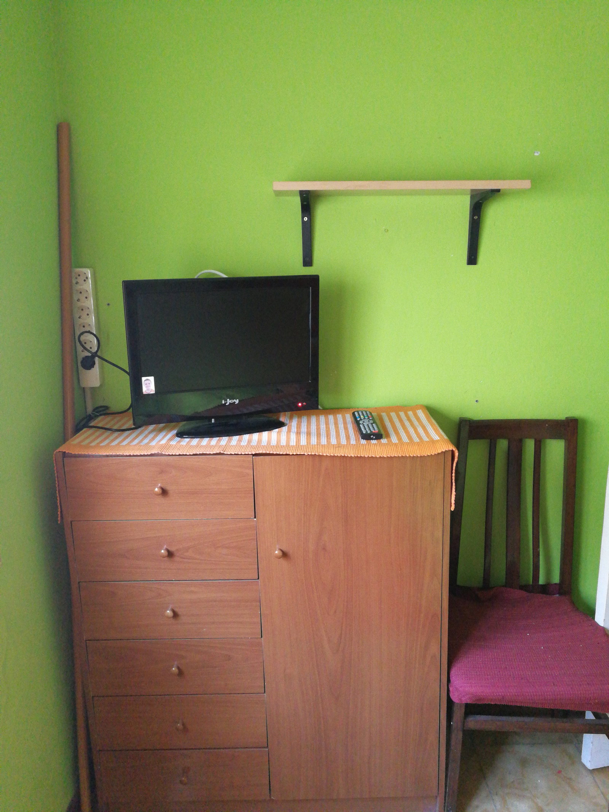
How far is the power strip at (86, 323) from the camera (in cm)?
165.0
